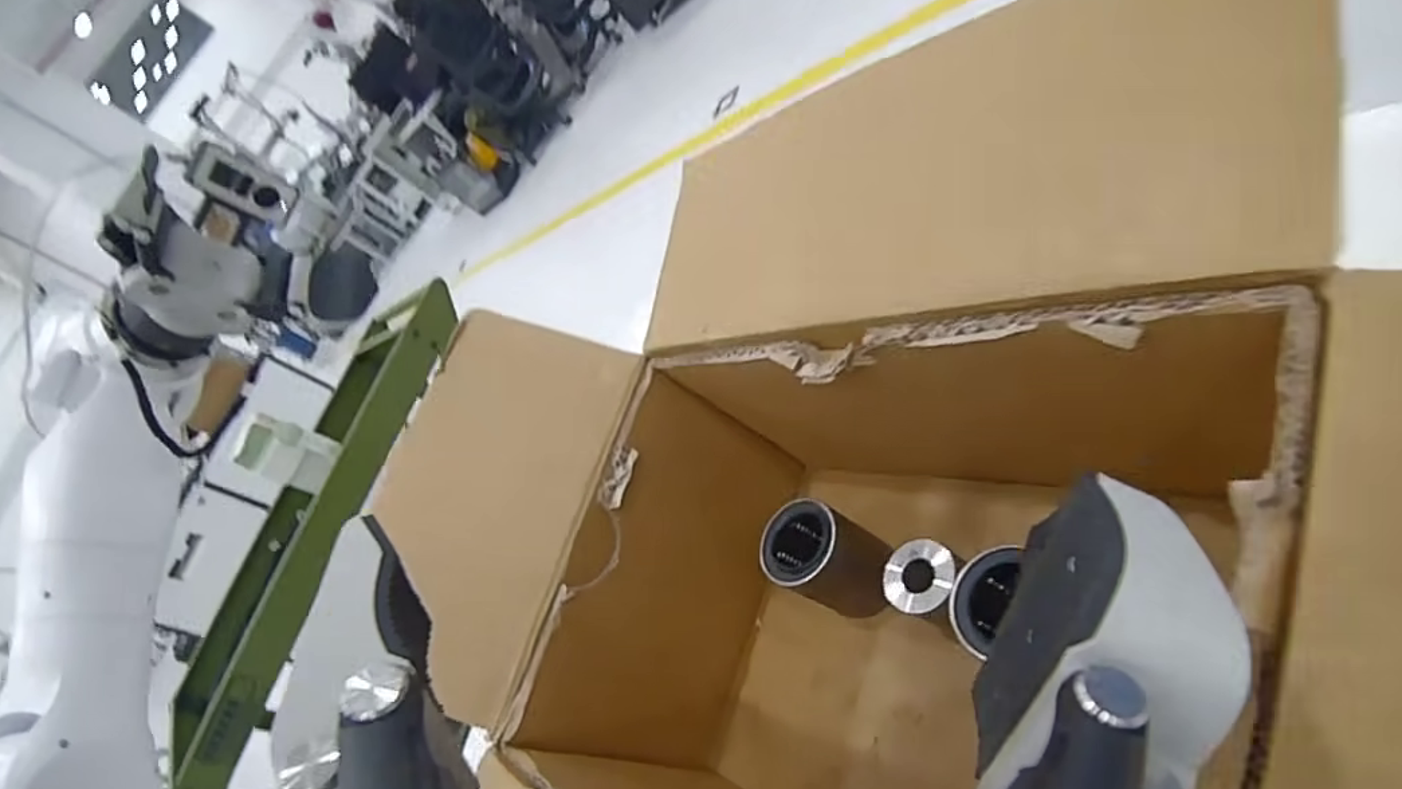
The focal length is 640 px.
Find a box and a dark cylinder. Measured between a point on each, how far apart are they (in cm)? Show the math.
Box: at (1108, 285), depth ≈ 18.5 cm
Dark cylinder: at (821, 569), depth ≈ 32.9 cm
Offset in the image plane ≈ 12.4 cm
Depth offset = 32.9 − 18.5 = 14.4 cm
Distance = √(offset in the image plane² + depth offset²) = √(12.4² + 14.4²) = 19.0 cm
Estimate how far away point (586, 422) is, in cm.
36.5
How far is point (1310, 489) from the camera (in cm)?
13.9
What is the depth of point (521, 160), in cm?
416.2
